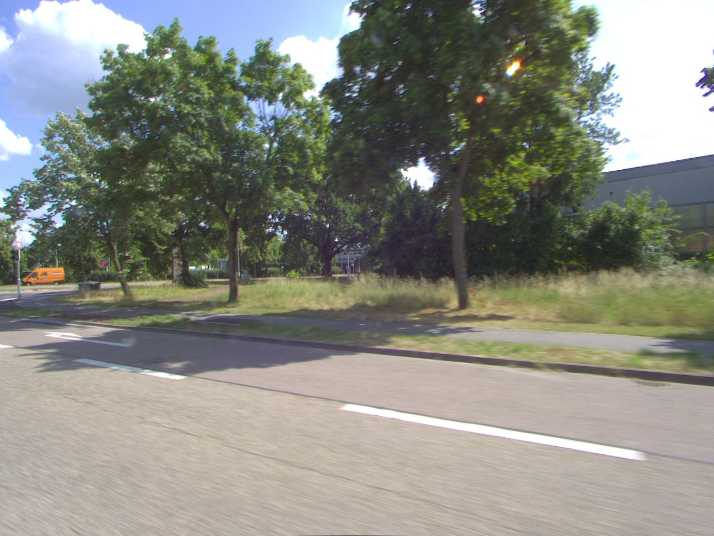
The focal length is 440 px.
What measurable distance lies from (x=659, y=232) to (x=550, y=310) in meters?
15.1

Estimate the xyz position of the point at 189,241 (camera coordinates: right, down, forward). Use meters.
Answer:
(-12.26, -1.87, 31.90)

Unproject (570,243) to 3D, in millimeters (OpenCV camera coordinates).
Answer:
(12670, -1378, 26287)

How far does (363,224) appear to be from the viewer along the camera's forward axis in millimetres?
45447

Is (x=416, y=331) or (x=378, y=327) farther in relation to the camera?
(x=378, y=327)

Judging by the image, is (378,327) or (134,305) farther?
(134,305)

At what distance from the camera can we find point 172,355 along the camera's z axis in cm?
867

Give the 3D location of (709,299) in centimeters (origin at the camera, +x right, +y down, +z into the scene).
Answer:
(956, 83, 1206)

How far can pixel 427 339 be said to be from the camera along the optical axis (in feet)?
31.7

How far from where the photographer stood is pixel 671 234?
94.0ft

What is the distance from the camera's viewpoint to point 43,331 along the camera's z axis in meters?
12.5

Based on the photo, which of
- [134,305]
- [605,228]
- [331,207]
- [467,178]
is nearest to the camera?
[467,178]

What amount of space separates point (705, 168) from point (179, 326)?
37418mm

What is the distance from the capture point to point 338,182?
12.3 m

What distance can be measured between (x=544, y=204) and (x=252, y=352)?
77.0 feet

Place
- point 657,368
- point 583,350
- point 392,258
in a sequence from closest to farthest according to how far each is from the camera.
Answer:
point 657,368 → point 583,350 → point 392,258

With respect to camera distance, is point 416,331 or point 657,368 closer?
point 657,368

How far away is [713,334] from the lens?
965 cm

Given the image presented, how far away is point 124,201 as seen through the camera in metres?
19.7

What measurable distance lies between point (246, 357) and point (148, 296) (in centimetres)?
1742

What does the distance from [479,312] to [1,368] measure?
466 inches

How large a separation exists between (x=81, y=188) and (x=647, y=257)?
29.3 meters

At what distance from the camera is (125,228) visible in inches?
922
